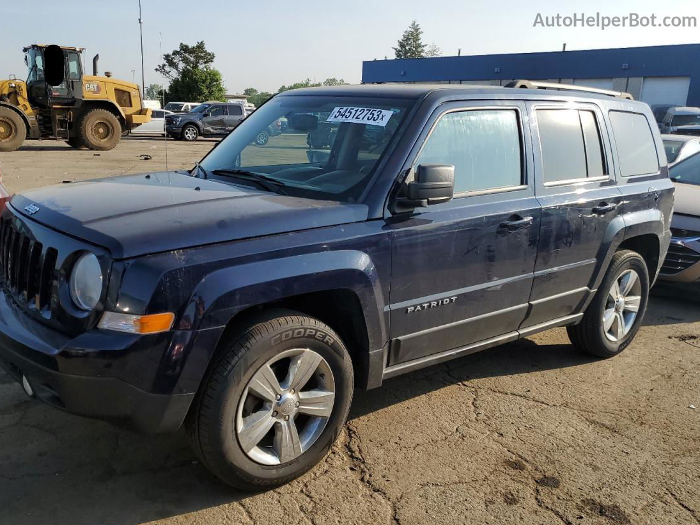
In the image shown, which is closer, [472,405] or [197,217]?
[197,217]

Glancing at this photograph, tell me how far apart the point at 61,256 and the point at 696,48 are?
4420cm

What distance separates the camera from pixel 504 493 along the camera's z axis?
10.7 ft

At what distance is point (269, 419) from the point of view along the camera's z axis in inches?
120

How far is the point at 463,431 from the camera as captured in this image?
152 inches

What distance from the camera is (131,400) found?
2.67 m

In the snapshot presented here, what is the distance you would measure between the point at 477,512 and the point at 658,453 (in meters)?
1.33

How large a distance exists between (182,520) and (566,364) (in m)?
3.22

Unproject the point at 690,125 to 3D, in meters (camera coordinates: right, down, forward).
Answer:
(13.64, -5.50, 26.94)

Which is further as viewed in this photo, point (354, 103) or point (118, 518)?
point (354, 103)

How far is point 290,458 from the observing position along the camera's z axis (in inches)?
124

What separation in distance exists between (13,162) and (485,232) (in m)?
15.6

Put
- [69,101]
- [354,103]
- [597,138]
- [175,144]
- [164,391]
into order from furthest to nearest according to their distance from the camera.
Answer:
[175,144]
[69,101]
[597,138]
[354,103]
[164,391]

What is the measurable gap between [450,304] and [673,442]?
158cm

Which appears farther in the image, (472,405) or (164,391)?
(472,405)

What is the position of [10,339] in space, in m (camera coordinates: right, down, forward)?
(-1.49, 0.34, 2.85)

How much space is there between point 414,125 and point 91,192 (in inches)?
69.4

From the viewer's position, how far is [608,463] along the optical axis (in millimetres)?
3599

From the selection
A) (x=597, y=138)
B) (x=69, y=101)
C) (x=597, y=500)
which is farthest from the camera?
(x=69, y=101)

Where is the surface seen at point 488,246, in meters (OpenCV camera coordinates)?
(0.80, -0.09, 3.81)

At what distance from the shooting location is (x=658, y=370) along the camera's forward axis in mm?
5003

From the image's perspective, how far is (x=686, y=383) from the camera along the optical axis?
4.79 meters

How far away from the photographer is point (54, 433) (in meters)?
3.53
